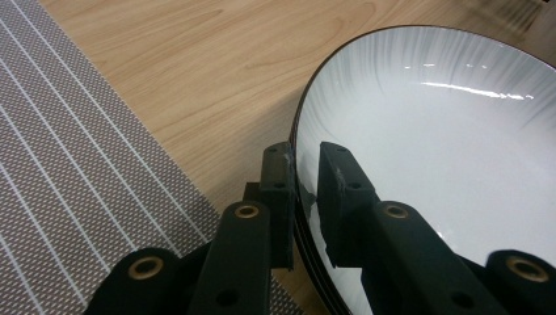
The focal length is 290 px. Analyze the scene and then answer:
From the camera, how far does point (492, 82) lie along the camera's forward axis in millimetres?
168

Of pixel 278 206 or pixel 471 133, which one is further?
pixel 471 133

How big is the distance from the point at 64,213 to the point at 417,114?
19.7 cm

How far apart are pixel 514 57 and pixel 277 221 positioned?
168mm

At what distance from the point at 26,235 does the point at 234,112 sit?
11.3cm

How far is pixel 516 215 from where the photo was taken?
0.153 meters

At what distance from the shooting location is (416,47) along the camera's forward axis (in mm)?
160

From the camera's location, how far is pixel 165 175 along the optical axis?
14.4cm

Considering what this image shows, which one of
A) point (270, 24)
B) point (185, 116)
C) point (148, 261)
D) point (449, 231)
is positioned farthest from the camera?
point (270, 24)

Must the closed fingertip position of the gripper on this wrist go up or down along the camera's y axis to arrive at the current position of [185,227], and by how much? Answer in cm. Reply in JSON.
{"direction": "down", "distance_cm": 2.5}

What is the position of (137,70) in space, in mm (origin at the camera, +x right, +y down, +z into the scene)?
(-87, -54, 176)

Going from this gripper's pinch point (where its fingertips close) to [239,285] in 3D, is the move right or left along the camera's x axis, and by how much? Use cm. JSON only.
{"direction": "left", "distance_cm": 1.6}

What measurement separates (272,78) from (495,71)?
13.2 cm

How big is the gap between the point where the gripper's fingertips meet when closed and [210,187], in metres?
0.055

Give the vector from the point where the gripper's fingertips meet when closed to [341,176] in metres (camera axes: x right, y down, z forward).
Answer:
(0.009, -0.002, -0.031)

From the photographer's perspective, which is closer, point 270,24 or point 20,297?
point 20,297

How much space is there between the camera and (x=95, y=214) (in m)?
0.131

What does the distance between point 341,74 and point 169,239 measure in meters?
0.115

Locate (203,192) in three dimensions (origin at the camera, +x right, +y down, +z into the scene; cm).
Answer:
(-3.7, 1.7, 14.3)

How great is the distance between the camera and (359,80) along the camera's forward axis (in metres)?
0.160

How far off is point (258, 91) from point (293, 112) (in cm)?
2.6

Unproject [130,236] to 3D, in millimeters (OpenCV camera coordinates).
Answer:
(-67, 36, 128)

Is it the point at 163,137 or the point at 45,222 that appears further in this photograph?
the point at 163,137

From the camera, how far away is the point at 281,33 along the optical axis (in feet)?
0.692

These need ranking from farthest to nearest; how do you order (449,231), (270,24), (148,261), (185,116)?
(270,24), (185,116), (449,231), (148,261)

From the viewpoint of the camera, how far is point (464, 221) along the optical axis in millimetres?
146

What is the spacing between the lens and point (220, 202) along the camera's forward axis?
142mm
